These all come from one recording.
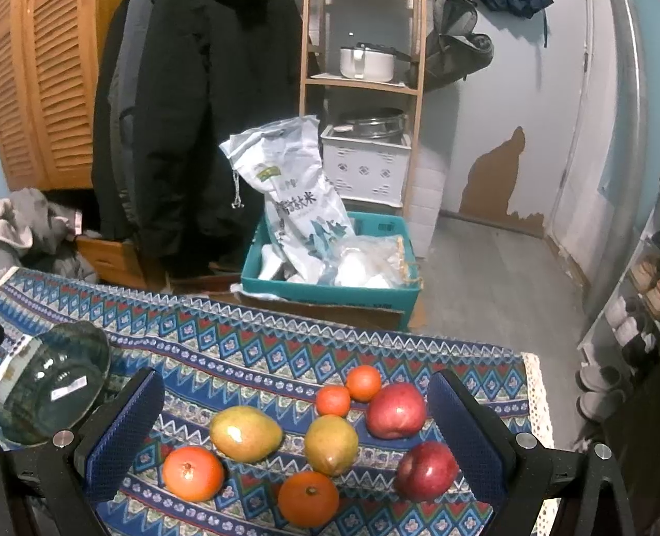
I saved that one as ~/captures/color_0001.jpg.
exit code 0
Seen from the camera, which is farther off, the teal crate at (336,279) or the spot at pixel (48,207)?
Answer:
spot at pixel (48,207)
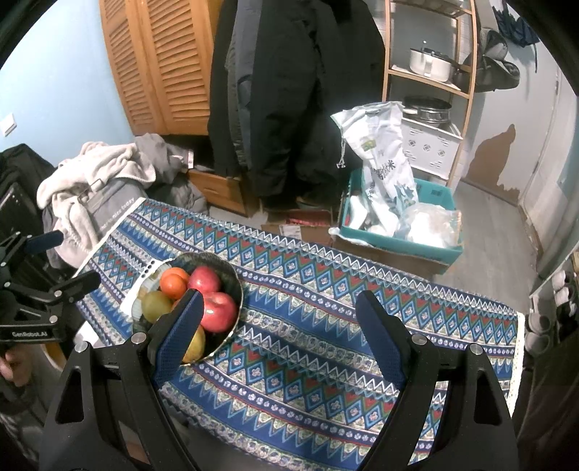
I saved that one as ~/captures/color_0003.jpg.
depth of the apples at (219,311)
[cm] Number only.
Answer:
33.0
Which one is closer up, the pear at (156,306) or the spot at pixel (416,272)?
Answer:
pear at (156,306)
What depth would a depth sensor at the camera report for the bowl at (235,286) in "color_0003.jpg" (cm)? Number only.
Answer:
39.4
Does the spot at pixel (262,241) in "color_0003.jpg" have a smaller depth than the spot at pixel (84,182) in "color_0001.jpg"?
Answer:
yes
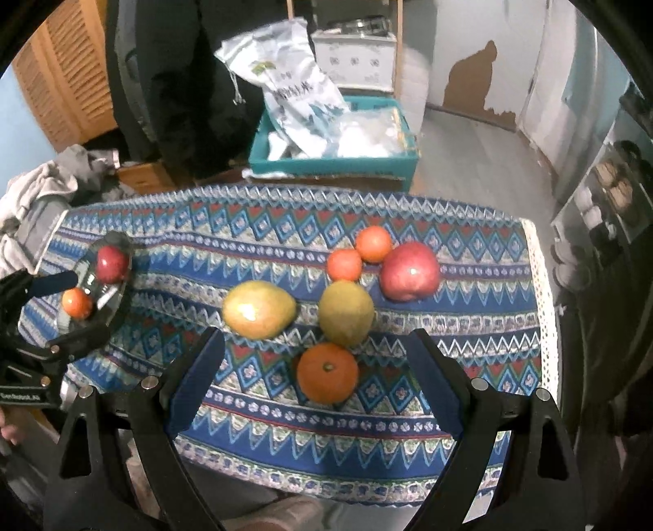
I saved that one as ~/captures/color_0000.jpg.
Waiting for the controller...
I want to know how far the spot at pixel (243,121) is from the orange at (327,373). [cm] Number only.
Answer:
61.9
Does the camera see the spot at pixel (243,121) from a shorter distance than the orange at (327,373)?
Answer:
no
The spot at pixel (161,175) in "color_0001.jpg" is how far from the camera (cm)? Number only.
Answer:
59.6
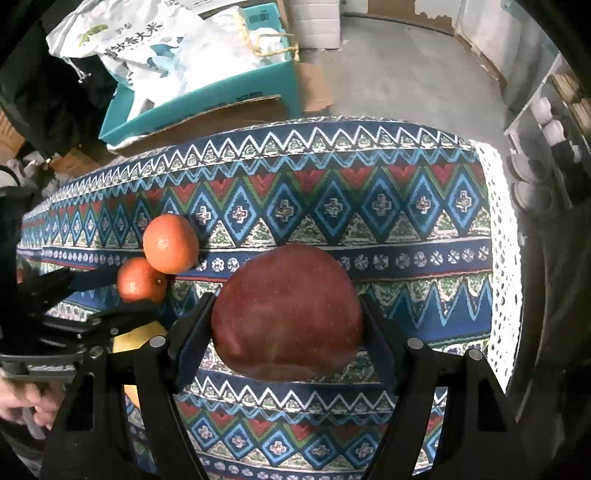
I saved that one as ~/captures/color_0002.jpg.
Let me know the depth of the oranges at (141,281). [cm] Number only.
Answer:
15.1
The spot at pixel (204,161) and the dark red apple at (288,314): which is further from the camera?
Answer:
spot at pixel (204,161)
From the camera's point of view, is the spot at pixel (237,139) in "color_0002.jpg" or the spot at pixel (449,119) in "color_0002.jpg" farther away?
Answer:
spot at pixel (449,119) in "color_0002.jpg"
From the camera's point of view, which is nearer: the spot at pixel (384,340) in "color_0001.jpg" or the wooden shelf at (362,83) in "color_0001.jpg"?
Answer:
spot at pixel (384,340) in "color_0001.jpg"
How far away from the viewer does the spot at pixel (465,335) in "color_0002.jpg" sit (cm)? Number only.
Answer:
11.8
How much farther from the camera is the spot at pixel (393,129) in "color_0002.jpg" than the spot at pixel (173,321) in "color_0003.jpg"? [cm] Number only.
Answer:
7.1
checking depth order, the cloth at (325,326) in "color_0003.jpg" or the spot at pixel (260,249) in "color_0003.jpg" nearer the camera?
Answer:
cloth at (325,326) in "color_0003.jpg"
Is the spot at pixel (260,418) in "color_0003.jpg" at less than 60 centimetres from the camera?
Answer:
yes
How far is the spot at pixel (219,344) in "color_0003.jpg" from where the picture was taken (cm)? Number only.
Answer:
33.6
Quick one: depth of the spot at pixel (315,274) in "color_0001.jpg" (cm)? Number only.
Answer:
65.5
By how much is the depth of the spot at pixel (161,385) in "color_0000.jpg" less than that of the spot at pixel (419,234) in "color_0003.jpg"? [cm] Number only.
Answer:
43.3
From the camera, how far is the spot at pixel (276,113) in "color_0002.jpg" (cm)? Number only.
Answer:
31.7
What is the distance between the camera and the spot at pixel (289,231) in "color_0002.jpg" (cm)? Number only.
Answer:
17.2
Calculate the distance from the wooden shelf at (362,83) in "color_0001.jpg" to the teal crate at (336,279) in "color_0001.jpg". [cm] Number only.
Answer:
48.2
